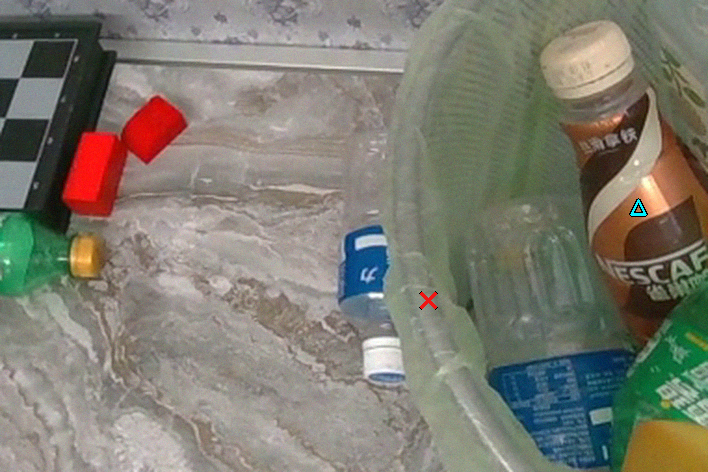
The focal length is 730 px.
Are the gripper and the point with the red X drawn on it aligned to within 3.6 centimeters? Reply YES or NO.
NO
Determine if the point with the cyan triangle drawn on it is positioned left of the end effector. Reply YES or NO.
NO
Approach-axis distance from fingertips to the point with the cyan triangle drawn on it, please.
About 18.9 centimeters
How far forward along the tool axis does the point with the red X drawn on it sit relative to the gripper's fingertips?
About 9.8 centimeters
